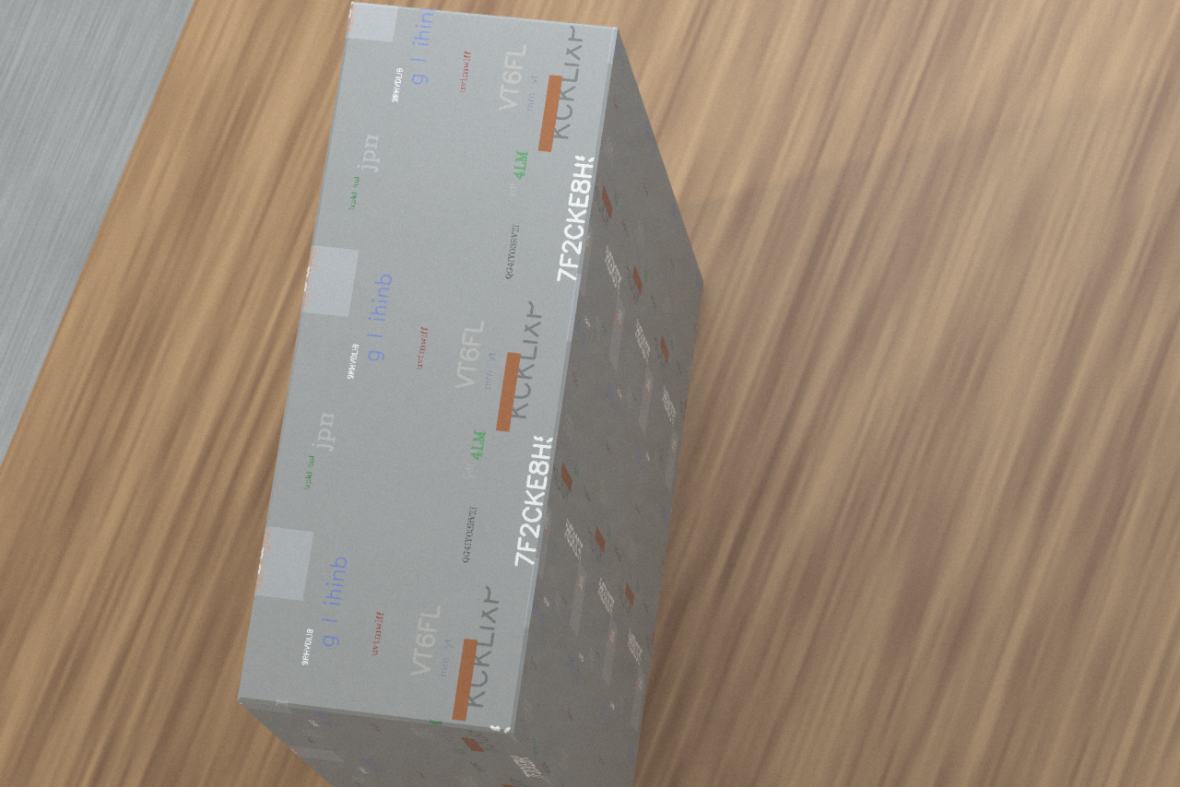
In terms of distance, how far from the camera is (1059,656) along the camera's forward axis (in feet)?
3.68

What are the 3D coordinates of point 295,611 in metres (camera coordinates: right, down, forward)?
(-0.065, 0.048, 0.931)

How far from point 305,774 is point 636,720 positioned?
0.09 meters

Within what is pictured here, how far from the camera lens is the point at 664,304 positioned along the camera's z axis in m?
1.08

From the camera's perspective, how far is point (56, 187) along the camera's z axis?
1.83m

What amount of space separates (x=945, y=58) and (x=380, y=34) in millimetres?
252

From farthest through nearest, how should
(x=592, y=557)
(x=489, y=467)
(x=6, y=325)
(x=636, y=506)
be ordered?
(x=6, y=325)
(x=636, y=506)
(x=592, y=557)
(x=489, y=467)

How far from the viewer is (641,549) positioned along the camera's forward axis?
109.1cm

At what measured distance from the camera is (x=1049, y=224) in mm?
1152

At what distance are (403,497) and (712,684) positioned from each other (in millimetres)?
218

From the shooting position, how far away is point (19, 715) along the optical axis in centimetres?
115.2

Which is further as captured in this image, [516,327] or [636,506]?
[636,506]

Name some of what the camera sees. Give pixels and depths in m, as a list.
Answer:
- box (477,415): 0.937 m

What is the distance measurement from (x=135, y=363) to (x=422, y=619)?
10.56 inches

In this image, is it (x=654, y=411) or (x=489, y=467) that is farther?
(x=654, y=411)

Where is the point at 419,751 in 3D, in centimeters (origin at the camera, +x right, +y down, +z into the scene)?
(-3.9, 8.1, 96.3)

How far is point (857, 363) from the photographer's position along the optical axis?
45.22 inches

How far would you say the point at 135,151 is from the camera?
118.9 cm
